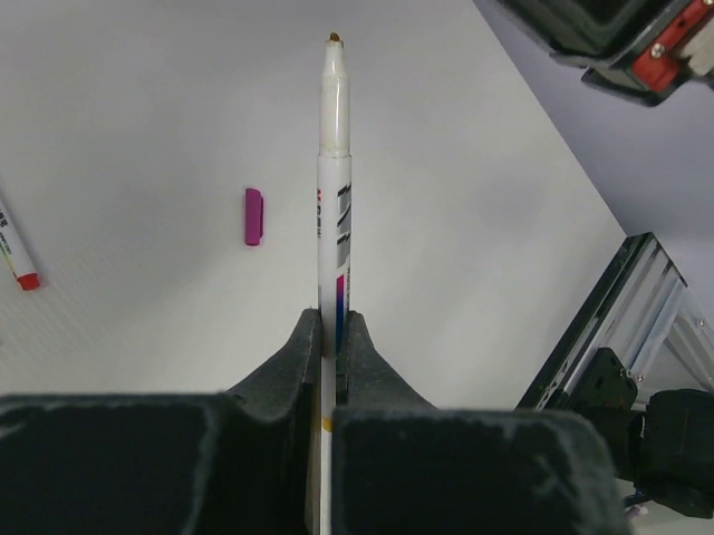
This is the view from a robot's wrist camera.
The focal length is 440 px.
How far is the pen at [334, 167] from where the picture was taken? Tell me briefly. Depth: 12.1 cm.
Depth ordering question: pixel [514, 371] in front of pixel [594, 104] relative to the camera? yes
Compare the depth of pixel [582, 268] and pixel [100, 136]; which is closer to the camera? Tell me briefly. pixel [100, 136]
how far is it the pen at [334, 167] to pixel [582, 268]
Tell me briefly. 45.9 cm
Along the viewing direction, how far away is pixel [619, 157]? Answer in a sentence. It's roughly 52.6 cm from the lens.
